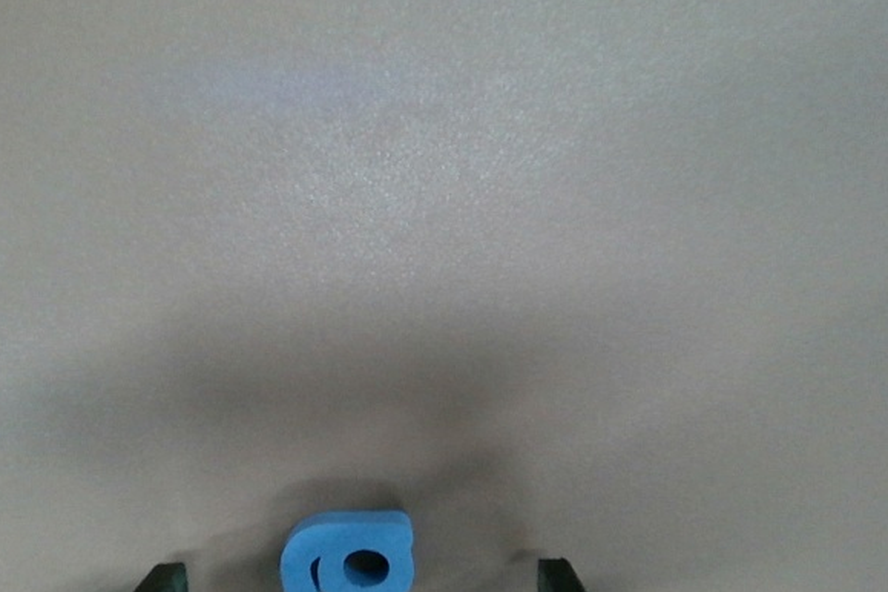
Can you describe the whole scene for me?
A plain grey-beige surface fills nearly all of the view, with a soft patch of glare towards the top and blurry shadows lower down. A flat blue piece with a round hole and a curved slot, looking like a letter or number, sits at the bottom edge and is partly cut off. The dark tips of two gripper fingers show on either side of it.
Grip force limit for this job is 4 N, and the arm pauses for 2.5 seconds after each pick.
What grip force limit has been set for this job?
The grip force limit is 4 N.
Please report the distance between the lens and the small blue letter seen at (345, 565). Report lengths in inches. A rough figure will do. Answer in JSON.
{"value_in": 6}
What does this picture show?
It shows a blue, character-shaped piece with a round hole in it, lying on a plain greyish surface between two dark gripper fingertips.
